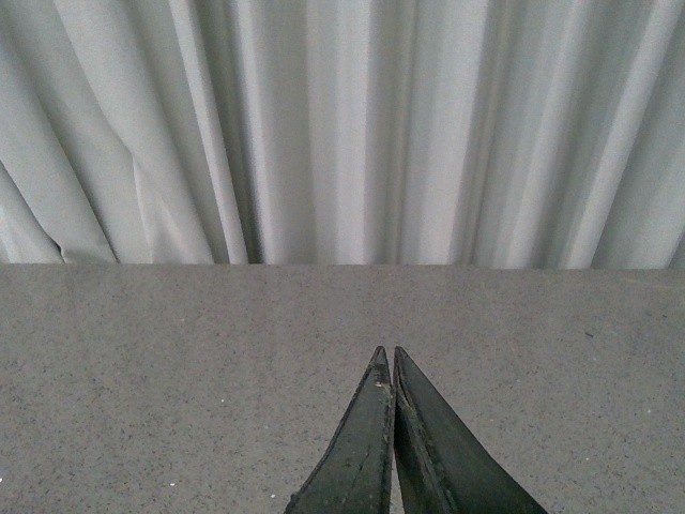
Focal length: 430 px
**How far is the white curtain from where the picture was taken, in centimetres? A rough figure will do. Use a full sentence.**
Seen from the camera, the white curtain lies at a depth of 61 cm.

